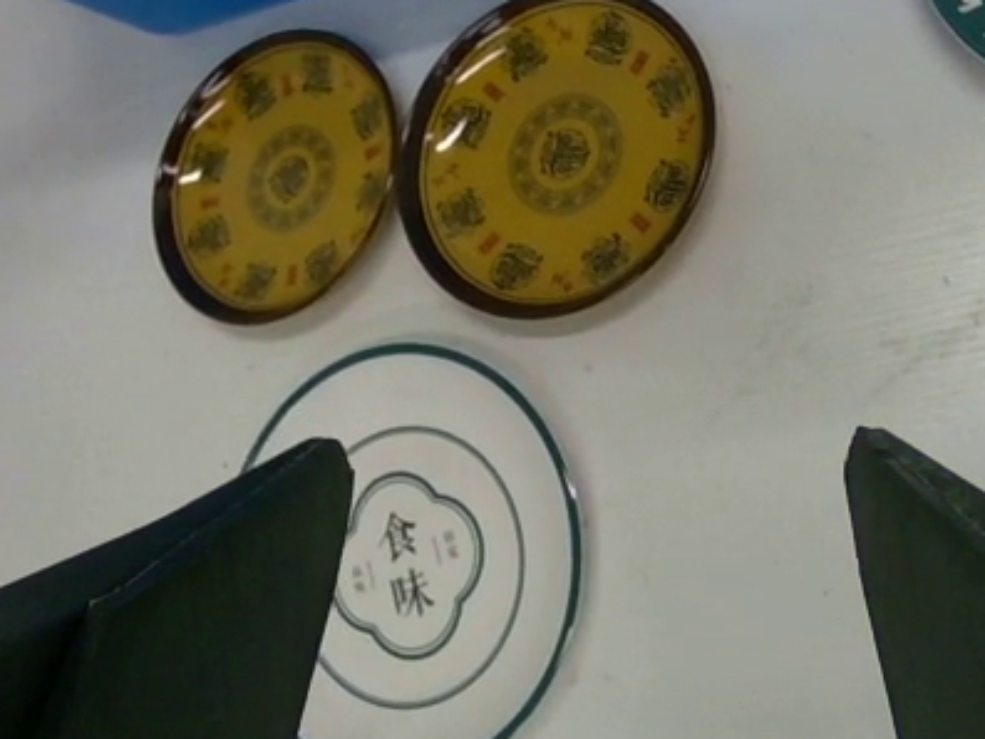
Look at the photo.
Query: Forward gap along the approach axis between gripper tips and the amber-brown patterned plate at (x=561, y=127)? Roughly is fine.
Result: approx. 26 centimeters
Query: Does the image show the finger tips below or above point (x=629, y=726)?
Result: above
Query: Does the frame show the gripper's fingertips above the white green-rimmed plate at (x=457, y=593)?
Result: yes
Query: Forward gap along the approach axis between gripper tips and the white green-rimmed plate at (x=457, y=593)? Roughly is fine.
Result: approx. 10 centimeters
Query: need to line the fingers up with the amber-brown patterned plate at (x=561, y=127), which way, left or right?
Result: left
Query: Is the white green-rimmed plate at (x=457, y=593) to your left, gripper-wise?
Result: yes
